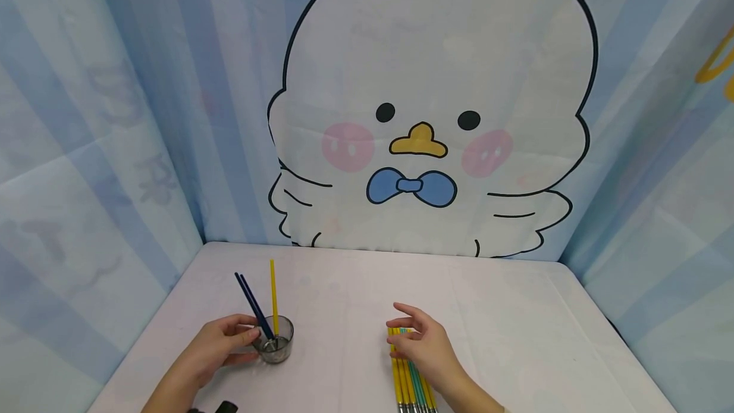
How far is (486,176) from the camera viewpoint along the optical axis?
65.9 cm

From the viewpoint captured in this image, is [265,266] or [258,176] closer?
[258,176]

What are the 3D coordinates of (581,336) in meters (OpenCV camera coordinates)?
(0.459, 0.306, 0.622)

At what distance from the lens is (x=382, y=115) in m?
0.566

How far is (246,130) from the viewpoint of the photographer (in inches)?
21.70

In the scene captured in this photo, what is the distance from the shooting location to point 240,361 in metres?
0.490

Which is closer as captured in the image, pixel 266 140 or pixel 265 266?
pixel 266 140

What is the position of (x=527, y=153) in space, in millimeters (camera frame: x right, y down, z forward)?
(346, -126, 633)

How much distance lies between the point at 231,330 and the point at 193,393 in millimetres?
117

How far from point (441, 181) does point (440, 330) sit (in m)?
0.351

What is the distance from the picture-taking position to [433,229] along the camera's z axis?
0.751 metres

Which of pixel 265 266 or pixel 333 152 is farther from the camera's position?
pixel 265 266

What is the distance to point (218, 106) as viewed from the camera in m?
0.516

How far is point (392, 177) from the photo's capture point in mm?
675

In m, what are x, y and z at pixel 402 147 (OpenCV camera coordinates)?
(0.076, -0.142, 0.626)

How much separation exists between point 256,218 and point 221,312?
248mm

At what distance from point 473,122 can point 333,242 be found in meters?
0.463

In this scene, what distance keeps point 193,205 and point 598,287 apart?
3.340 ft

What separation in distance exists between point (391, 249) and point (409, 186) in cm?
21.0

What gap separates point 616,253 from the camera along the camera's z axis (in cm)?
65.9

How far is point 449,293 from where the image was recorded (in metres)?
0.691

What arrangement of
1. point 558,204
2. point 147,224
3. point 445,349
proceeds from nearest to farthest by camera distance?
point 445,349
point 147,224
point 558,204

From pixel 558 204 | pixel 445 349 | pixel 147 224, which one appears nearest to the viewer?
pixel 445 349
